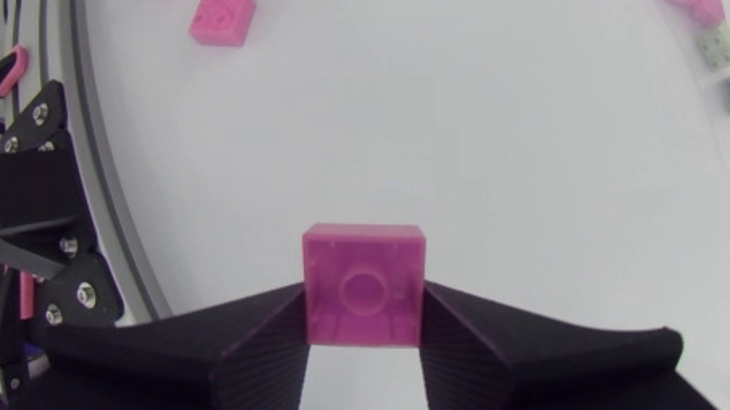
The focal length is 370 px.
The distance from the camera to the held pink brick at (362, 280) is 9 cm.
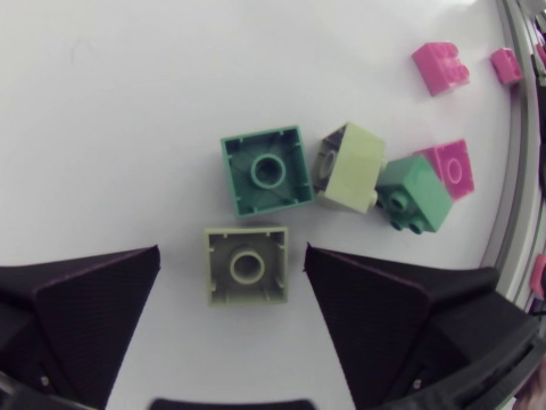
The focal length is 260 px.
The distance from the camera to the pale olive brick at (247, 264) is 10 cm.
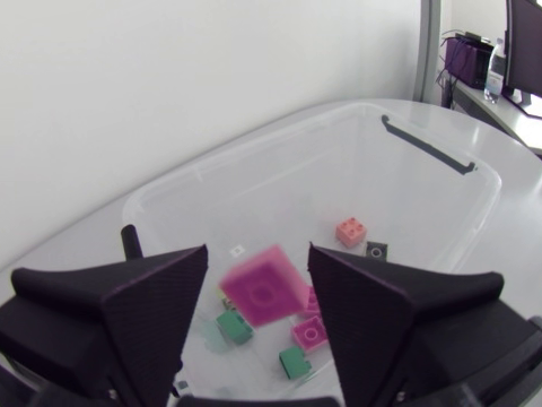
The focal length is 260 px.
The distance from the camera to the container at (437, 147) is 22 cm.
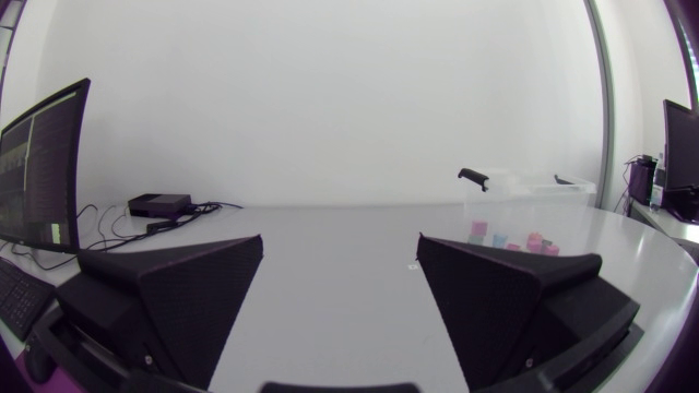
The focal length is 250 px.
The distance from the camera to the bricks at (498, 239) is 34 cm.
